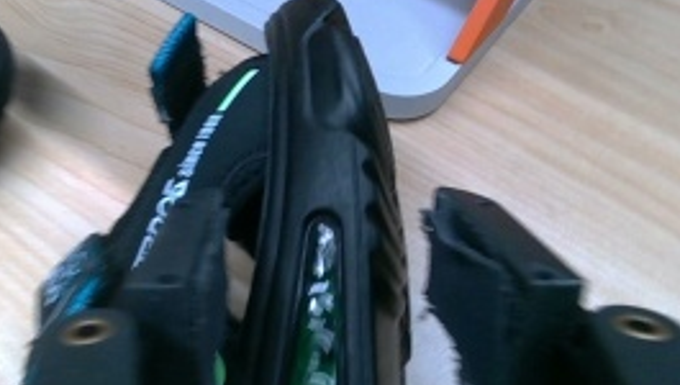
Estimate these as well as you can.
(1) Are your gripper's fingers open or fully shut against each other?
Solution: Open
(2) Distance of the surface at (170,252) from the lens, in mm?
Solution: 76 mm
(3) Guess how far the surface at (586,1) is from the lens. Measure in mm.
Solution: 271 mm
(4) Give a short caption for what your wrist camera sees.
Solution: Black sandal on its side between gripper fingers
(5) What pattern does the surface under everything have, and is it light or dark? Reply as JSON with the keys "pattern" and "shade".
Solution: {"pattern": "wood grain", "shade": "light"}
